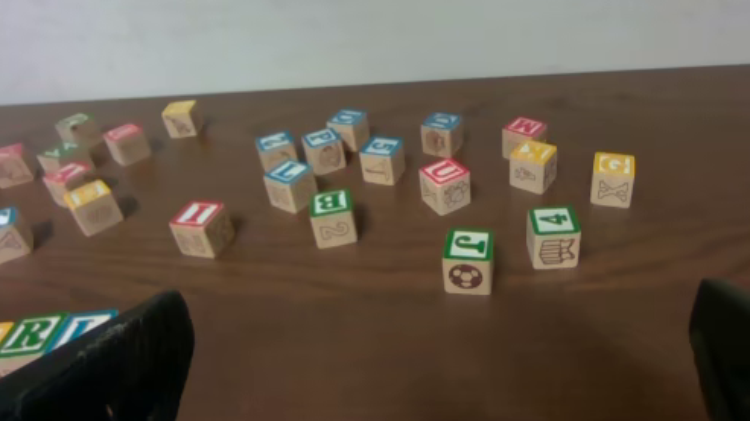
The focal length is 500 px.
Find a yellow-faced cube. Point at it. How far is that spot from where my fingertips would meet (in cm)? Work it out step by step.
Where the fingertips would meet: at (429, 333), depth ≈ 9.5 cm
Yellow-faced cube: at (612, 186), depth ≈ 37.8 cm
Forward = object depth - fingertip depth = 37.8 - 9.5 = 28.3 cm
Right of the fingertips ≈ 14.0 cm
Down from the fingertips ≈ -0.9 cm
Total distance = √(forward² + right² + down²) = √(28.3² + 14.0² + (-0.9)²) = 31.6 cm
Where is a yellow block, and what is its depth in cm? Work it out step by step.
Location: (534, 152)
Edges: (516, 148), (553, 155)
Apparent size = √((553 - 516)² + (155 - 148)²) = 38 px
True size ≈ 3.1 cm
Depth = focal length × true size / apparent size = 500 × 3.1 / 38 = 40.8 cm
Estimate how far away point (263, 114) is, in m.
0.582
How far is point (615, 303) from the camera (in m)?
0.308
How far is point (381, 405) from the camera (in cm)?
26.2
